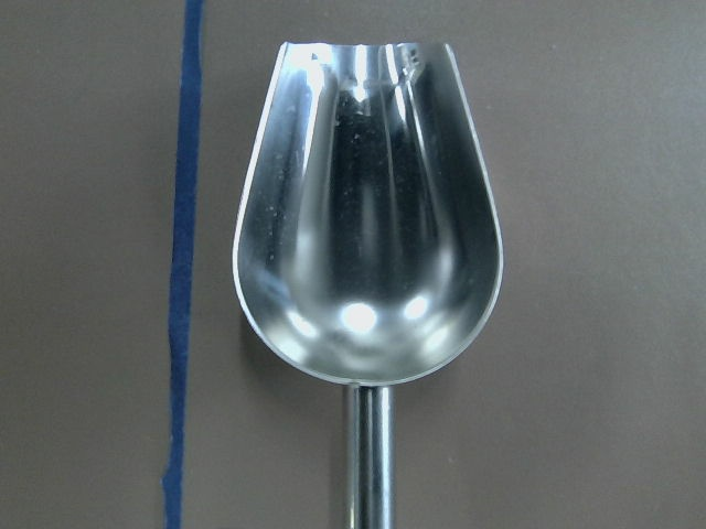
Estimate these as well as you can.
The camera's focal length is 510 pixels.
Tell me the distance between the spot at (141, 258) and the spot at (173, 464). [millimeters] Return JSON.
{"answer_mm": 93}

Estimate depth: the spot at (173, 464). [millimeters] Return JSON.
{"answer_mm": 226}

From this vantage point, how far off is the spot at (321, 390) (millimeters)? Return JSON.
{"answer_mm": 227}

